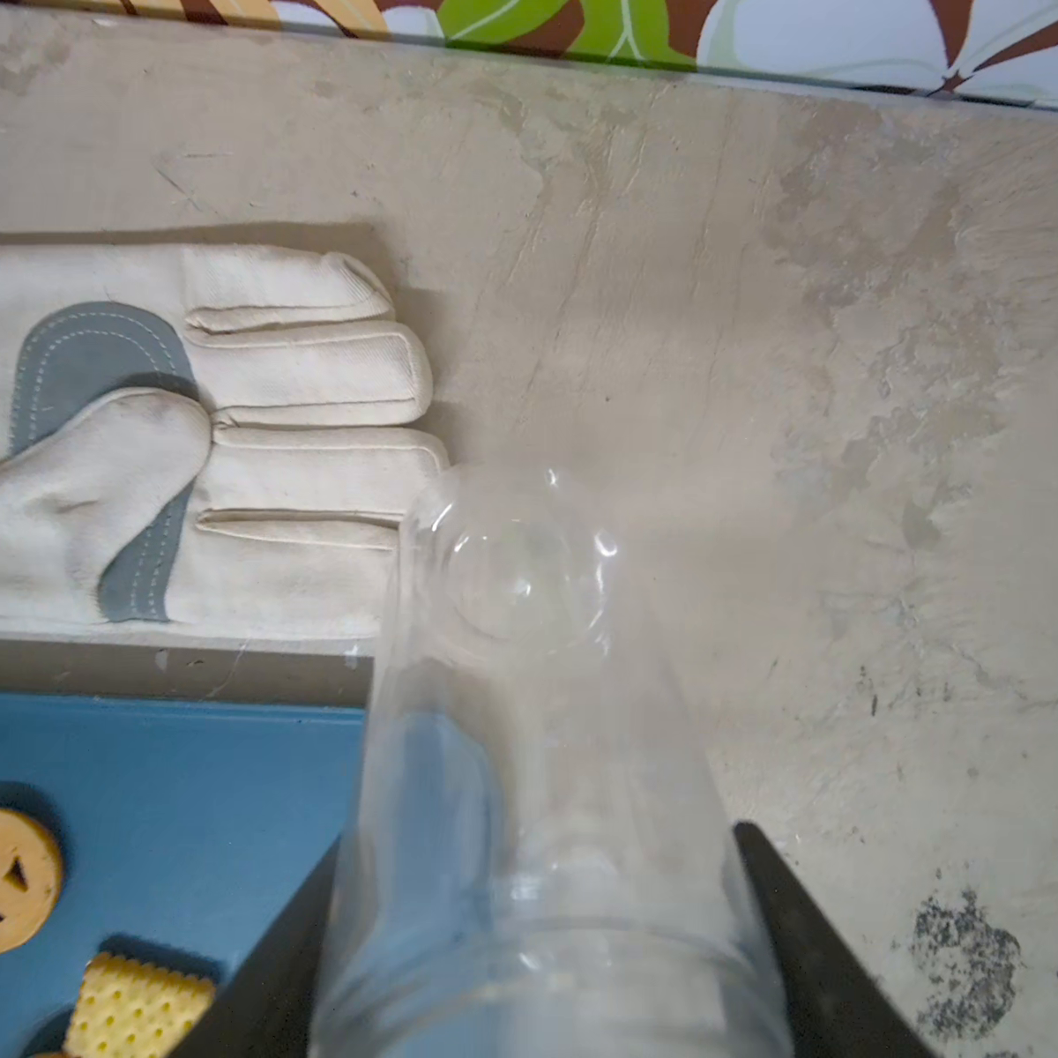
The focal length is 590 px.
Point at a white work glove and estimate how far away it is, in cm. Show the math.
Pixel: (24, 465)
Edge pixels: (76, 632), (87, 247)
Size in pixels = sqrt((87 - 76)^2 + (632 - 247)^2) = 385 px
Real size: about 13.2 cm
Distance = focal length * real size / size in pixels = 590 * 13.2 / 385 = 20.2 cm
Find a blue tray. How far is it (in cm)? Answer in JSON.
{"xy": [194, 802], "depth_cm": 22.1}
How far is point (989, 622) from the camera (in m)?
0.247
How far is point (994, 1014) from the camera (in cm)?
24.4
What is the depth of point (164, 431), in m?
0.210
